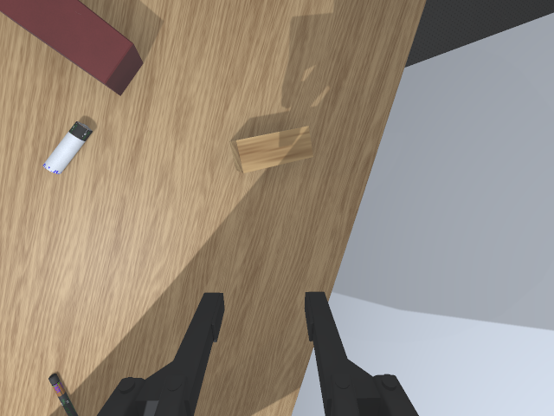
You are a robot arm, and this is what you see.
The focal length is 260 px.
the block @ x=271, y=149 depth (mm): 267
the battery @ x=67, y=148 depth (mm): 237
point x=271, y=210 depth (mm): 327
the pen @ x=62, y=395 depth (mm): 288
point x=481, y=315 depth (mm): 358
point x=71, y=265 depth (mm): 270
